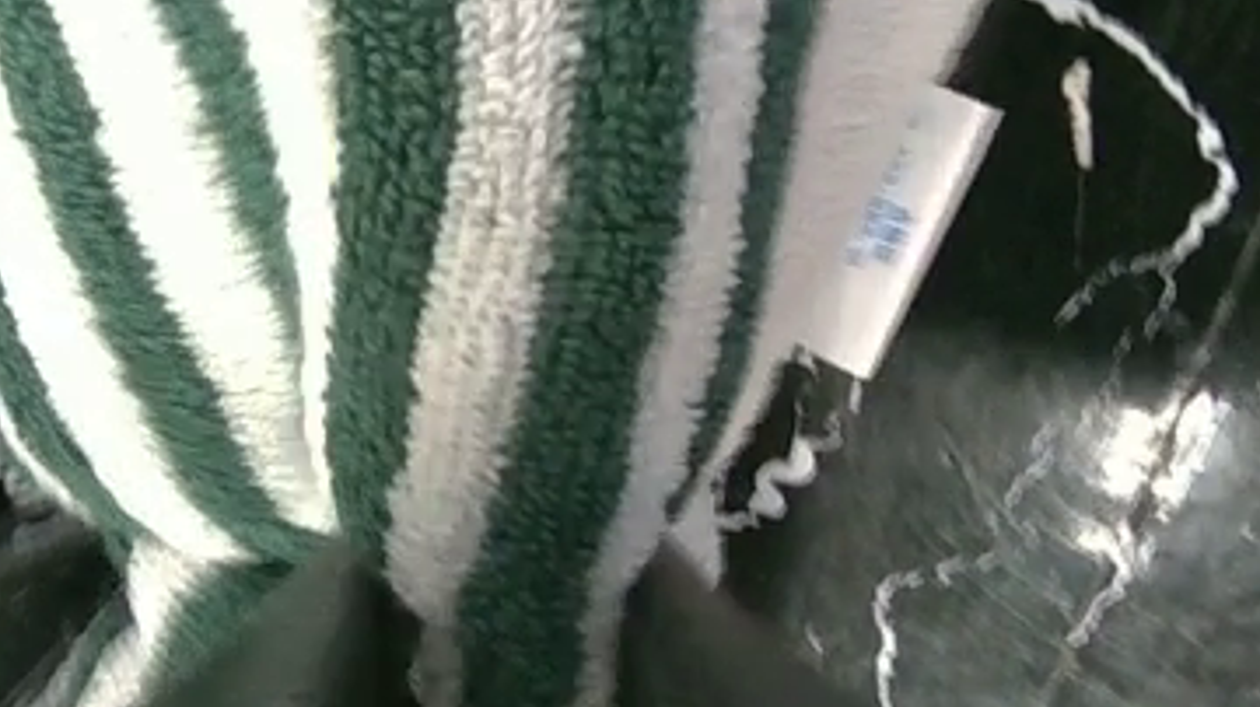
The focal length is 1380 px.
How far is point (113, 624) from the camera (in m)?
0.160
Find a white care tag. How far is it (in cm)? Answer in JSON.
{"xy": [904, 215], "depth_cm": 16.4}
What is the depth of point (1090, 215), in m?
0.155
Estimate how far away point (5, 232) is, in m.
0.122
